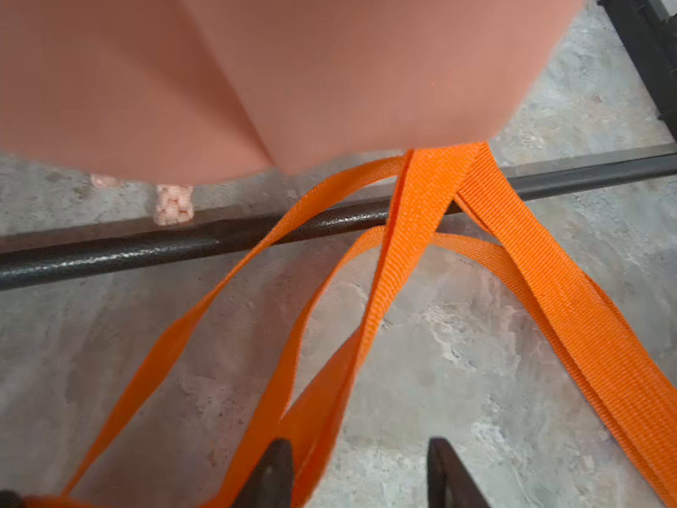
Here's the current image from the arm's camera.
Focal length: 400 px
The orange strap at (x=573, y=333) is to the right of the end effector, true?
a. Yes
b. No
a.

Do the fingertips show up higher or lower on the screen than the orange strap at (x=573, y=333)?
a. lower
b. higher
a.

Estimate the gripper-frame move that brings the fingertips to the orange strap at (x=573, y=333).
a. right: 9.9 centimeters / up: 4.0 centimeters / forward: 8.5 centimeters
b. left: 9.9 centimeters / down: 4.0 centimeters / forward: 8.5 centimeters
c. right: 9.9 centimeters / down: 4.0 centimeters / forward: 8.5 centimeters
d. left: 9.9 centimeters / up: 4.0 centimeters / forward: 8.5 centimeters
c.

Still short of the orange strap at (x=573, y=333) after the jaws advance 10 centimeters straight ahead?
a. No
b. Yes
a.

